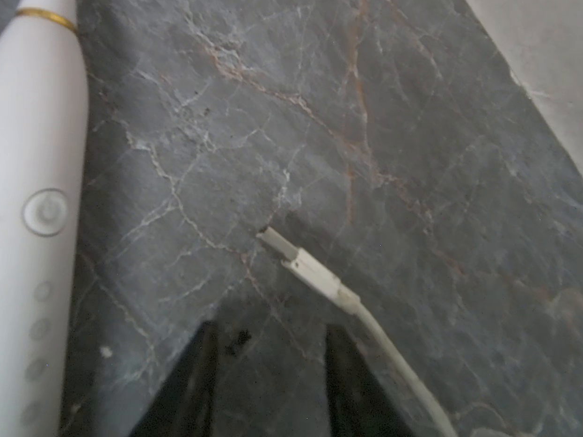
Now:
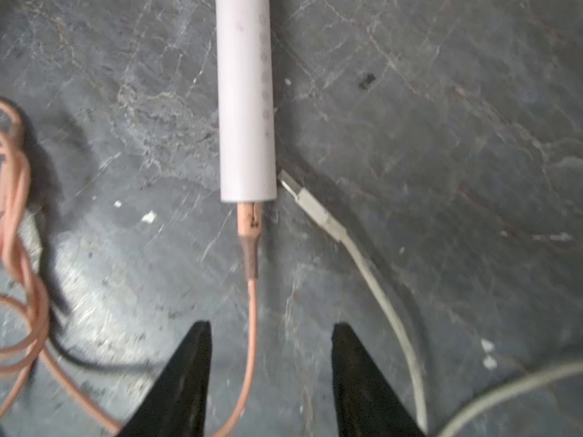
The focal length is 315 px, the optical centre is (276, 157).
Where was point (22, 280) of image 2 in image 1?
out of view
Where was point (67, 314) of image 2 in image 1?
out of view
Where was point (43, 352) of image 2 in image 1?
out of view
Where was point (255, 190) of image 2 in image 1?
out of view
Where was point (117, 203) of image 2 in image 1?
out of view
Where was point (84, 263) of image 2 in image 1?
out of view
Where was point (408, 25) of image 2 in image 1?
[298, 254]
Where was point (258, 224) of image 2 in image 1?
out of view
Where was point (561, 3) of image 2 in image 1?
[462, 229]
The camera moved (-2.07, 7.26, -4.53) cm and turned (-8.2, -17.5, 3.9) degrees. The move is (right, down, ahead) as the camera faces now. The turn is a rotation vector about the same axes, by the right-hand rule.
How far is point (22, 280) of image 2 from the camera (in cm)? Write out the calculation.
Same point in image 1: out of view, so can't triangulate
Depth ≈ 14.1 cm
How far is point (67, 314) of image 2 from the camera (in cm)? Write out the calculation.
Same point in image 1: out of view, so can't triangulate
Depth ≈ 14.7 cm
